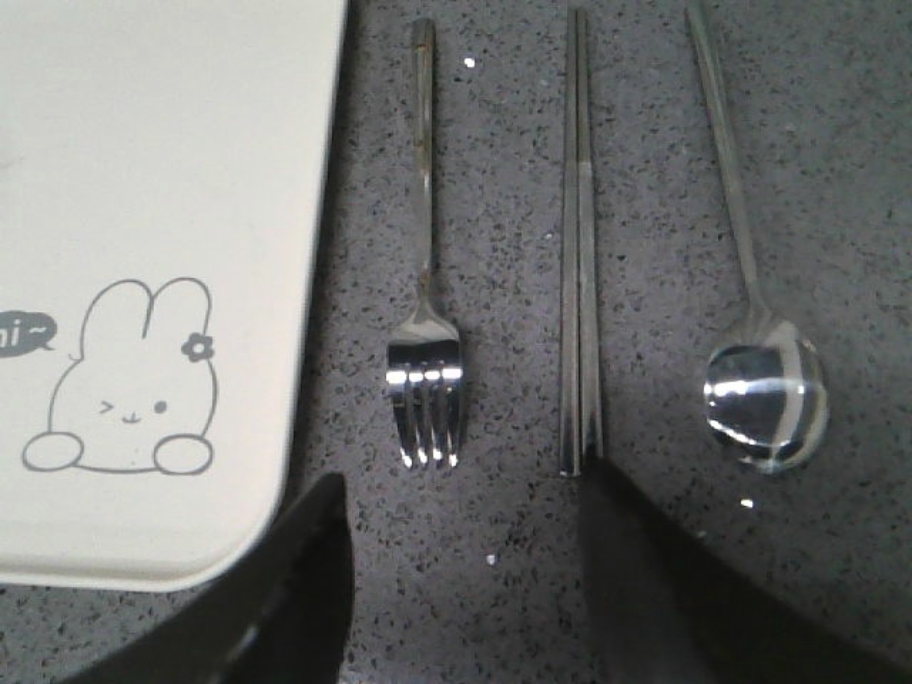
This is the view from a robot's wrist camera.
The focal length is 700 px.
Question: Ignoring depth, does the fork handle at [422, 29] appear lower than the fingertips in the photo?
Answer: no

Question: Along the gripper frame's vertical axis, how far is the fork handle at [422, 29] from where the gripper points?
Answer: 8.3 centimetres up

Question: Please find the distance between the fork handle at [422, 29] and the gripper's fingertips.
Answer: roughly 23.3 centimetres

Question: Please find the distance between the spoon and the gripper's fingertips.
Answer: roughly 14.1 centimetres

